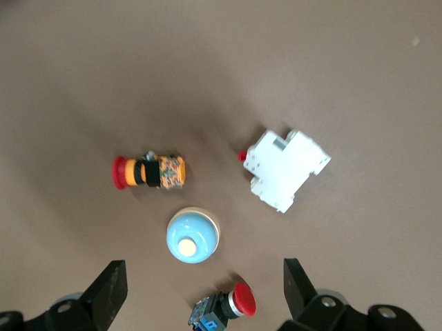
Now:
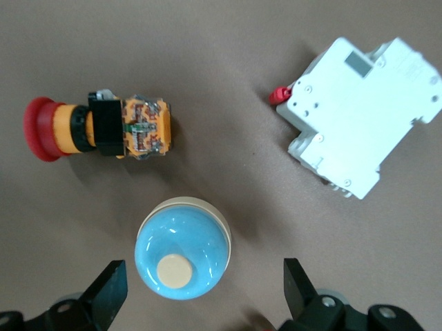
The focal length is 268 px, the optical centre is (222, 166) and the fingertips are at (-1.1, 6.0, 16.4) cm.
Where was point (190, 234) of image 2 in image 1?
[195, 228]
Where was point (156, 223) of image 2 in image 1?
[178, 222]
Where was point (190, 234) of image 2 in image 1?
[196, 228]
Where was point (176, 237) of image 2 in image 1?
[188, 230]
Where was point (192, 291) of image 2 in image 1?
[196, 258]
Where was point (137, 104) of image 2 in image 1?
[167, 161]
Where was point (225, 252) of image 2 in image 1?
[215, 238]
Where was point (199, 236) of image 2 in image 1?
[200, 230]
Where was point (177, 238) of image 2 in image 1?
[189, 230]
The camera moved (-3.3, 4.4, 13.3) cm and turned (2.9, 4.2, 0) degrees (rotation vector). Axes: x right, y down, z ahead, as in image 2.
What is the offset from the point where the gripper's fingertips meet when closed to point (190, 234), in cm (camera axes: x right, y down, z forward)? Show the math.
In image 1: (195, 228)
Lens distortion: small
With the camera's turn undone = (195, 228) rotated by (-2.9, -4.2, 0) degrees = (174, 243)
Disparity in x = 174 - 190 = -16 px
Pixels from centre = 174 - 222 = -48 px
Depth = (focal length * move right - pixels from centre * move ahead) / disparity = (268 * (-3.3) - (-48) * 13.3) / (-16) = (-884.4 - (-638.4)) / (-16) = -246 / (-16) = 15.4 cm
Right of the camera = (x - centre x) * depth / focal length = (190 - 222) * 15.4 / 268 = -1.8 cm
Down from the camera = (y - centre y) * depth / focal length = (234 - 166) * 15.4 / 268 = 3.9 cm
From the fingertips = (right, down, depth) - fingertips = (-1.8, 3.9, 15.4) - (-1.1, 6.0, 16.4) = (-0.7, -2.1, -1.0) cm
Between the fingers? no
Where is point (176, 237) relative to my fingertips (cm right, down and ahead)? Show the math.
In image 1: (188, 230)
Lens distortion: small
With the camera's turn undone = (188, 230) rotated by (-2.9, -4.2, 0) degrees = (167, 245)
Disparity in x = 167 - 176 = -9 px, too small to triangulate
Depth by eye: about 15.2 cm
Right of the camera = (x - centre x) * depth / focal length = (176 - 222) * 15.2 / 268 = -2.6 cm
Down from the camera = (y - centre y) * depth / focal length = (237 - 166) * 15.2 / 268 = 4.0 cm
From the fingertips = (right, down, depth) - fingertips = (-2.6, 4.0, 15.2) - (-1.1, 6.0, 16.4) = (-1.5, -2.0, -1.2) cm
Between the fingers? no
